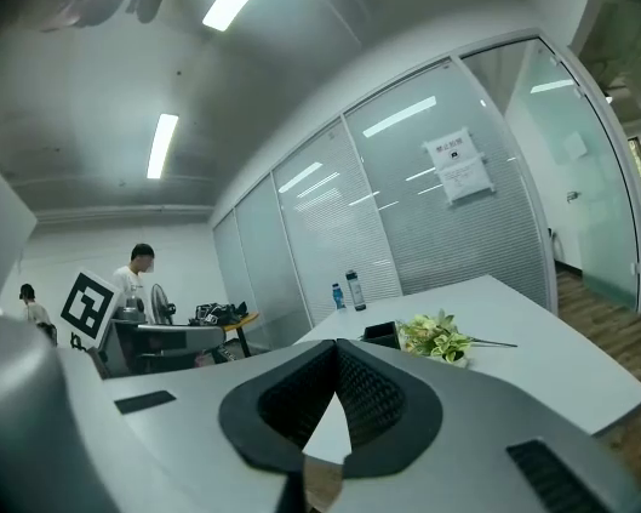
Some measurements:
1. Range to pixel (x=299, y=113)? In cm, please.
Approx. 176.5 centimeters.
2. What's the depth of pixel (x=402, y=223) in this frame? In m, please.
Approx. 1.272 meters.
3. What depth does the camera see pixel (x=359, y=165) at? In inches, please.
Approx. 55.8 inches.
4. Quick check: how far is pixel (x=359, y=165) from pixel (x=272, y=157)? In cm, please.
Approx. 126.6 centimeters.
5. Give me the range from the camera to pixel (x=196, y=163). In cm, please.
Approx. 296.7 centimeters.
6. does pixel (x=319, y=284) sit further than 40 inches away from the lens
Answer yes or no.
Yes.
